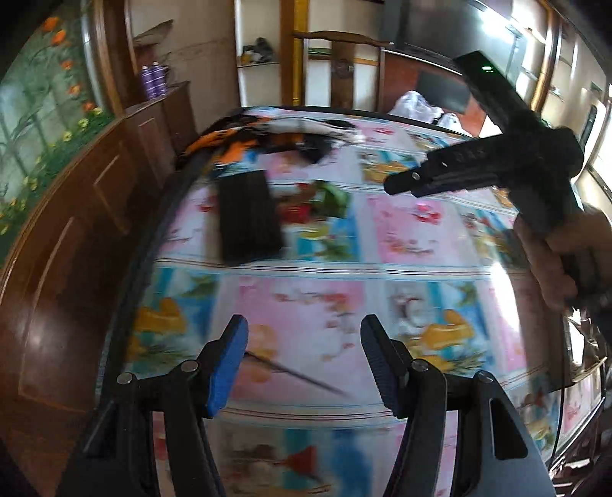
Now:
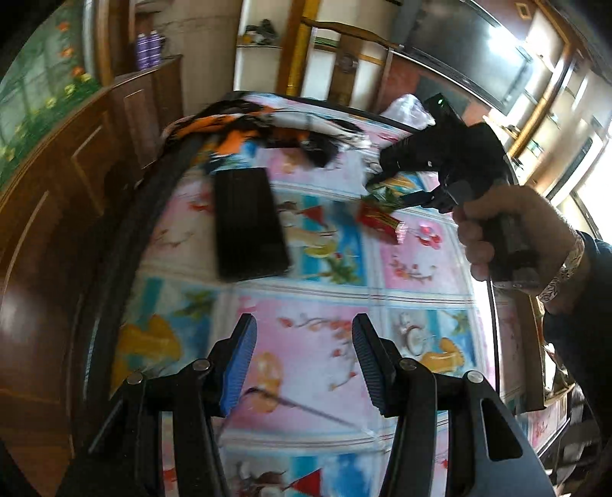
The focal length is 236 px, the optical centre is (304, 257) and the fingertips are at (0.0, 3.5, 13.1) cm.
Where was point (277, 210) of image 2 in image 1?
[274, 203]
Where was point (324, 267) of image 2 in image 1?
[318, 247]
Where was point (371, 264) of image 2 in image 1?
[366, 242]
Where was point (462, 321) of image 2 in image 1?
[469, 293]
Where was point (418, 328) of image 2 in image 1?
[418, 299]
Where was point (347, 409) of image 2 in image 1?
[342, 380]
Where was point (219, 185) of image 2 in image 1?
[223, 188]
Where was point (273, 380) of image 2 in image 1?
[268, 351]
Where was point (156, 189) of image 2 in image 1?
[168, 197]
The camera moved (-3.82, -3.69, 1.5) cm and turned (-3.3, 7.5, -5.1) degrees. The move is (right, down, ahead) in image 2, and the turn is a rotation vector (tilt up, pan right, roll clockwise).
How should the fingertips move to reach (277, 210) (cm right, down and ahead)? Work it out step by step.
Same point in image 1: (274, 203)
Lens distortion: small
Corrected for the turn = (274, 203) rotated by (3.3, -7.5, 5.1) degrees = (247, 183)
Disparity in x = 247 - 277 = -30 px
Pixels from centre = 247 - 304 = -57 px
Depth = (focal length × move right - pixels from centre × move ahead) / disparity = (236 × (-3.82) - (-57) × 1.5) / (-30) = (-901.52 - (-85.5)) / (-30) = -816.02 / (-30) = 27.2 cm
Right of the camera = (x - centre x) × depth / focal length = (277 - 304) × 27.2 / 236 = -3.1 cm
Down from the camera = (y - centre y) × depth / focal length = (210 - 257) × 27.2 / 236 = -5.4 cm
Offset = (right, down, depth) - fingertips = (-3.1, -5.4, 27.2) - (0.0, 3.5, 13.1) = (-3.1, -8.9, 14.1) cm
Between the fingers? no
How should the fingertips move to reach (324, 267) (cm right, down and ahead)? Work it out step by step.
Same point in image 1: (318, 247)
Lens distortion: small
Corrected for the turn = (318, 247) rotated by (3.3, -7.5, 5.1) degrees = (289, 233)
Disparity in x = 289 - 324 = -35 px
Pixels from centre = 289 - 304 = -15 px
Depth = (focal length × move right - pixels from centre × move ahead) / disparity = (236 × (-3.82) - (-15) × 1.5) / (-35) = (-901.52 - (-22.5)) / (-35) = -879.02 / (-35) = 25.1 cm
Right of the camera = (x - centre x) × depth / focal length = (324 - 304) × 25.1 / 236 = 2.1 cm
Down from the camera = (y - centre y) × depth / focal length = (267 - 257) × 25.1 / 236 = 1.1 cm
Offset = (right, down, depth) - fingertips = (2.1, 1.1, 25.1) - (0.0, 3.5, 13.1) = (2.1, -2.4, 12.0) cm
Between the fingers? no
